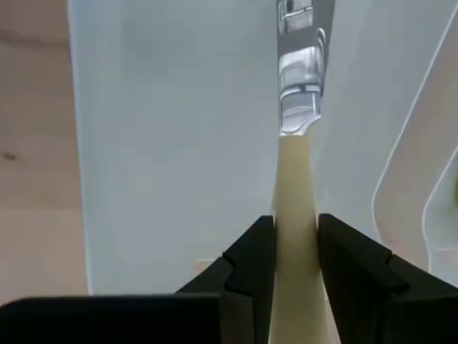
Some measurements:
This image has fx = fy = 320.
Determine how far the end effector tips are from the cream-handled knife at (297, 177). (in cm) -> 1.9 cm
